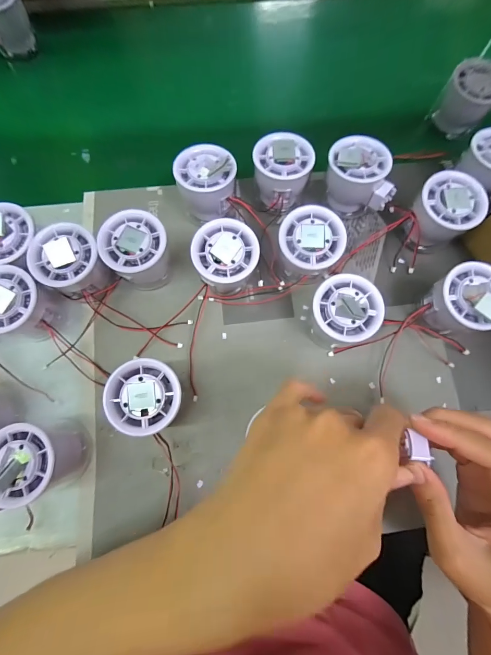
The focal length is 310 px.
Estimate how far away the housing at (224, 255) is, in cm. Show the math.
Endpoints: (224, 217), (224, 294)
True span ≈ 7.2 cm
Span in the image = 294 - 217 = 77 px
Distance from the camera = focal length · true span / span in the image = 310 · 7.2 / 77 = 29.0 cm
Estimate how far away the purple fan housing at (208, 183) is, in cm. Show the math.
Endpoints: (204, 143), (204, 222)
True span ≈ 7.8 cm
Span in the image = 222 - 143 = 79 px
Distance from the camera = focal length · true span / span in the image = 310 · 7.8 / 79 = 30.6 cm
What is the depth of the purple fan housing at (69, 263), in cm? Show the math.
Endpoints: (28, 270), (110, 270)
True span ≈ 7.5 cm
Span in the image = 110 - 28 = 82 px
Distance from the camera = focal length · true span / span in the image = 310 · 7.5 / 82 = 28.4 cm
